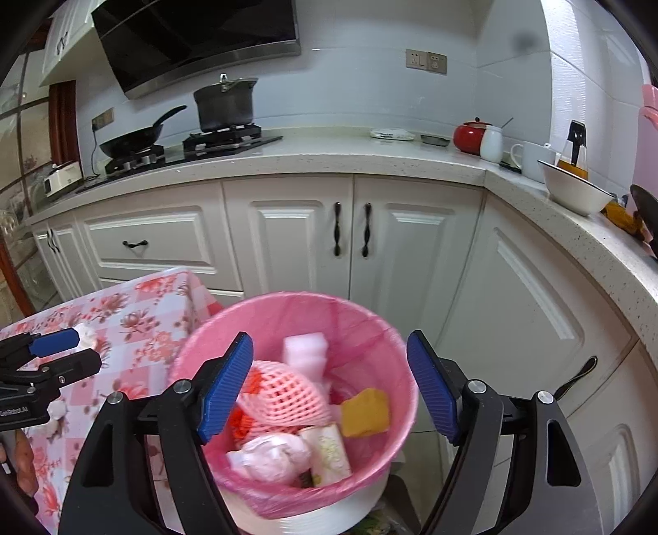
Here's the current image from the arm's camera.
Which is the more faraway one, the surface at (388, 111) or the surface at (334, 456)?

the surface at (388, 111)

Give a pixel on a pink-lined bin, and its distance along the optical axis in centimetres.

(370, 317), 27.2 cm

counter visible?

yes

